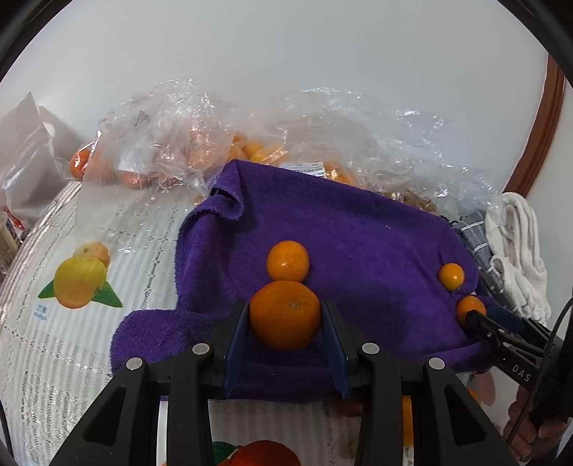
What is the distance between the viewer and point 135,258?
0.509ft

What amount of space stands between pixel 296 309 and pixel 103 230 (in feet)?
0.616

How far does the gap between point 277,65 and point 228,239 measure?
26.4 cm

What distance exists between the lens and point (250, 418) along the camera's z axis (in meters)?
0.099

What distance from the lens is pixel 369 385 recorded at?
58 millimetres

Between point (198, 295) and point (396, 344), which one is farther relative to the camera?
point (396, 344)

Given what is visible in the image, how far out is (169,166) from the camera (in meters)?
0.201

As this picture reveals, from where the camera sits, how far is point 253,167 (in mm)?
235

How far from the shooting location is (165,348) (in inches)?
3.34

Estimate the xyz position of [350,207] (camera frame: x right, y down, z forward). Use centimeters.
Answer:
(7.7, -3.1, 26.7)

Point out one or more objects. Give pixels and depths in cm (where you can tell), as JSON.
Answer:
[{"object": "table", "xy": [67, 342]}, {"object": "clear plastic bags", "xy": [170, 139]}, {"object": "smaller orange", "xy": [287, 261], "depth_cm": 16.0}, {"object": "purple towel", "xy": [363, 227], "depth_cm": 26.4}]

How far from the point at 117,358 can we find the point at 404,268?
0.270 m

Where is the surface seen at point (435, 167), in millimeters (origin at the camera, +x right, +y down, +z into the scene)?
(228, -103, 285)

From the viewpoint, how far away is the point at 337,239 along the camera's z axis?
0.763 ft

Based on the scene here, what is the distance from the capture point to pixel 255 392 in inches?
3.89

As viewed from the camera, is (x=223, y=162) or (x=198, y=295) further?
(x=223, y=162)

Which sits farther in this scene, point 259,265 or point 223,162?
point 223,162
